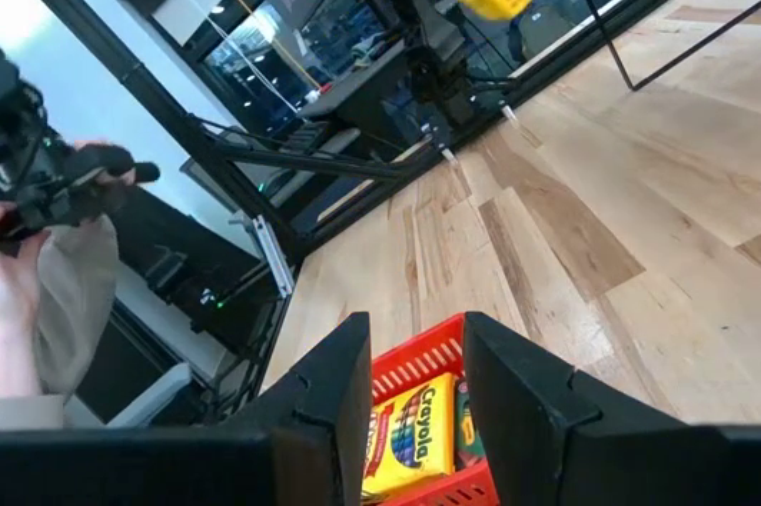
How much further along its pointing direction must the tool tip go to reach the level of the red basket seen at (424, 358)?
Roughly 16.9 cm.
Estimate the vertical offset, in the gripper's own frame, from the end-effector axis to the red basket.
Down: 11.9 cm.
